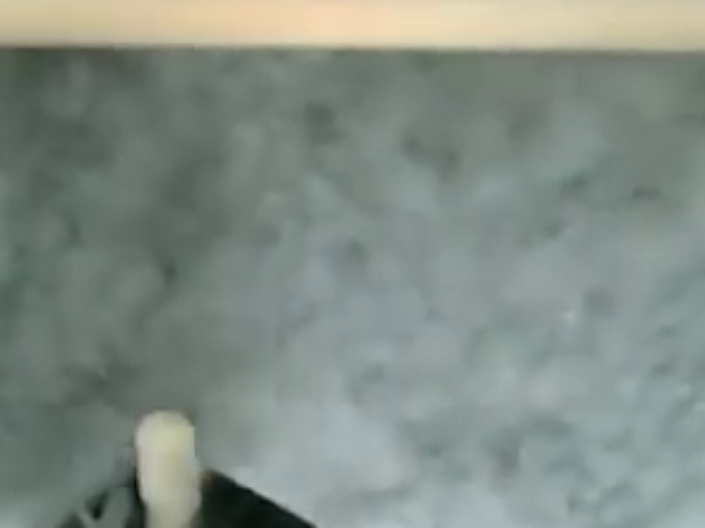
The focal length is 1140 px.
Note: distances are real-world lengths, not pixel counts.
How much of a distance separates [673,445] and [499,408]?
2.8 centimetres

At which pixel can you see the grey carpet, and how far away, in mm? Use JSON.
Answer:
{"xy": [605, 395], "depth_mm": 157}

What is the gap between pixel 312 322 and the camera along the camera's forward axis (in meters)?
0.144

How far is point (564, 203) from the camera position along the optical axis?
0.144 meters

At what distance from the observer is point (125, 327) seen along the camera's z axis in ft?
0.457

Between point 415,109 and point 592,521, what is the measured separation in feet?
0.224

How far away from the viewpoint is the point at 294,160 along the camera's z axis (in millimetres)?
135

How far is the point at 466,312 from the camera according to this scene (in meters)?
0.147

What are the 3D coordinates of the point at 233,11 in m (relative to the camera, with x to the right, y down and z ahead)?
(-0.013, -0.027, 0.126)

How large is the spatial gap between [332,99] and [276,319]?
0.092ft

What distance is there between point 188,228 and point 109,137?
1.4 centimetres

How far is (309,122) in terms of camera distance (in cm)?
13.4

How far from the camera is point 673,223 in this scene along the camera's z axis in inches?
5.85

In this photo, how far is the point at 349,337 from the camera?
145mm

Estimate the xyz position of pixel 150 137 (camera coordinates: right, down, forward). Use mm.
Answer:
(-23, -14, 131)
